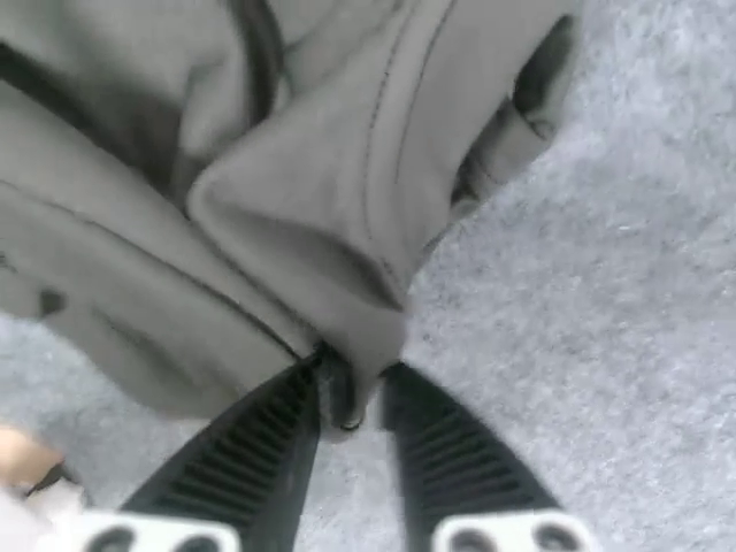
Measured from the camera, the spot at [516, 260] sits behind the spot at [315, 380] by 58 millimetres.
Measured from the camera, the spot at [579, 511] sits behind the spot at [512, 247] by 49 millimetres.
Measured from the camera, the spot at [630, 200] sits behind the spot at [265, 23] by 25 millimetres.
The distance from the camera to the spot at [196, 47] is 146 millimetres.
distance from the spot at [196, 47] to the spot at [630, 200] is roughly 140 millimetres
